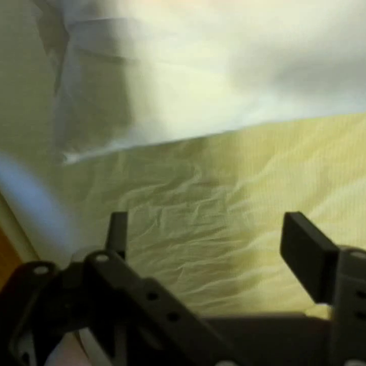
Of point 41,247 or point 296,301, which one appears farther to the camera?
point 41,247

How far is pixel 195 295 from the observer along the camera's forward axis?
53.12 inches

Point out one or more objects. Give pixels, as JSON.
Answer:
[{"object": "large white pillow", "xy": [243, 87]}]

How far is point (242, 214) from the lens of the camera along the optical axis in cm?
101.4

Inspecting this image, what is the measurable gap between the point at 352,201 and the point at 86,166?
71.2cm

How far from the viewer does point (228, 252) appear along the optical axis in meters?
1.135

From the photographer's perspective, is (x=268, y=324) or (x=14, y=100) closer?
(x=268, y=324)

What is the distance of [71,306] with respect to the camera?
11.1 cm

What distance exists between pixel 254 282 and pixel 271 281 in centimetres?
5.2

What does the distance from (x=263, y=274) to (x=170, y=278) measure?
1.155 feet

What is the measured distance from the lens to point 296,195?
0.910 metres

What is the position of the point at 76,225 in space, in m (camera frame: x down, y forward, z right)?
(0.154, 1.330, -0.390)

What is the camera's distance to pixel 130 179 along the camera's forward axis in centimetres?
108.6

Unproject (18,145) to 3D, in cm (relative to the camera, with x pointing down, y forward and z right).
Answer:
(-12.3, 115.8, -53.2)

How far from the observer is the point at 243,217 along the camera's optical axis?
1021 millimetres

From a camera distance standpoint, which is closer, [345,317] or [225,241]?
[345,317]

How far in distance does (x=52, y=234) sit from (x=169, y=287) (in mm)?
504

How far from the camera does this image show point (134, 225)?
1.216 meters
